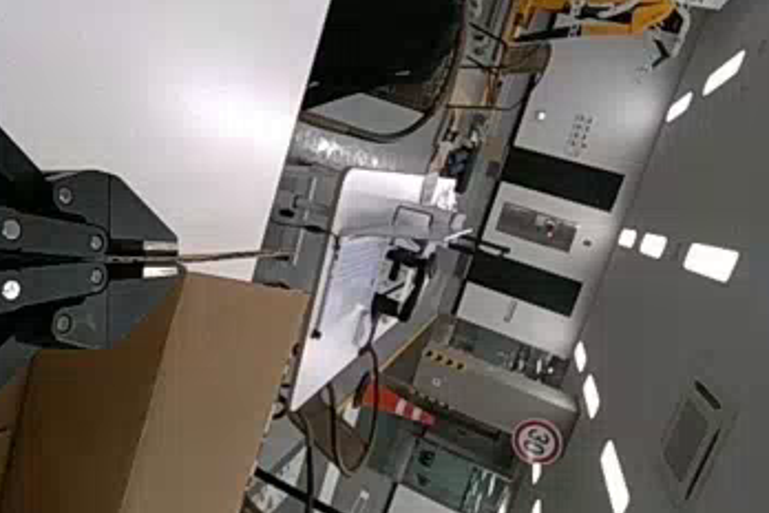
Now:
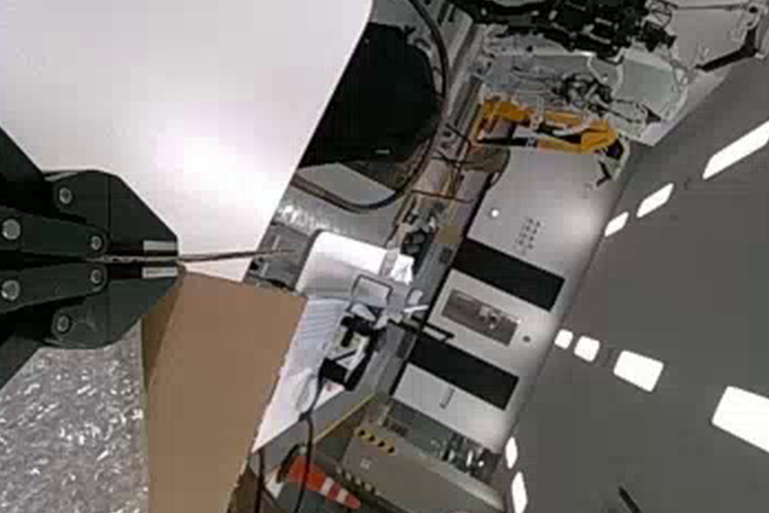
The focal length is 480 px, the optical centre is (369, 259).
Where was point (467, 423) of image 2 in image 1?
[533, 333]
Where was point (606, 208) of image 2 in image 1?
[666, 91]
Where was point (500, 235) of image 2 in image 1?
[549, 139]
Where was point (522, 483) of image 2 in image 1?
[593, 384]
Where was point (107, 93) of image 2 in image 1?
[62, 75]
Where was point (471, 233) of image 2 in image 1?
[518, 141]
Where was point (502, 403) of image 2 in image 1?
[567, 310]
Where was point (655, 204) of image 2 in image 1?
[724, 77]
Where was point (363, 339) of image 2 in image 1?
[410, 270]
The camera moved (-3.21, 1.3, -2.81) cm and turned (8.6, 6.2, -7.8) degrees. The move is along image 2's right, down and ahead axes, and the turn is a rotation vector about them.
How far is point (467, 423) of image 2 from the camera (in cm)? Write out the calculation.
In image 1: (533, 333)
Lens distortion: small
With the camera's turn undone = (533, 333) rotated by (-8.6, -6.2, 7.8) degrees = (466, 424)
Shift in x = 466 − 467 = -1 px, too small to triangulate
Estimated depth ≈ 952.8 cm
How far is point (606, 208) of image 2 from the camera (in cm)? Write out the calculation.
In image 1: (666, 91)
Lens distortion: small
With the camera's turn undone = (666, 91) rotated by (-8.6, -6.2, 7.8) degrees = (604, 210)
Shift in x = 604 − 606 = -2 px, too small to triangulate
Estimated depth ≈ 906.2 cm
